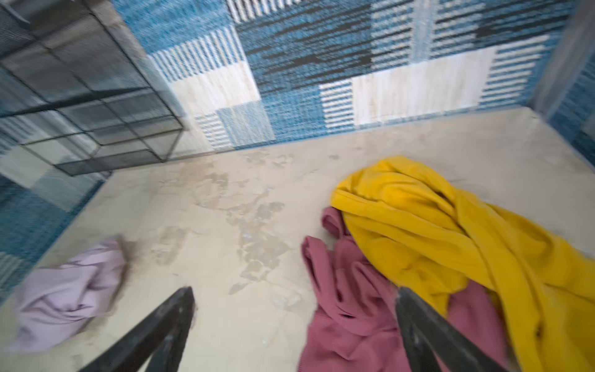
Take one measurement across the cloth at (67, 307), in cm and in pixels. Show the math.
Actual span ≈ 11.4 cm
Endpoints: (51, 268), (77, 330)
Span in pixels = √((77 - 51)² + (330 - 268)²) = 67 px
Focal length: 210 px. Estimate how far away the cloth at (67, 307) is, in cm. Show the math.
Distance = focal length · actual span / span in pixels = 210 · 11.4 / 67 = 35.7 cm
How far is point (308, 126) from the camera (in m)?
0.538
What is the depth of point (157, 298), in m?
0.367
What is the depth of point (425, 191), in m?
0.248
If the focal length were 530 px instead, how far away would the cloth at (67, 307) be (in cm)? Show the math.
Distance = focal length · actual span / span in pixels = 530 · 11.4 / 67 = 90.2 cm
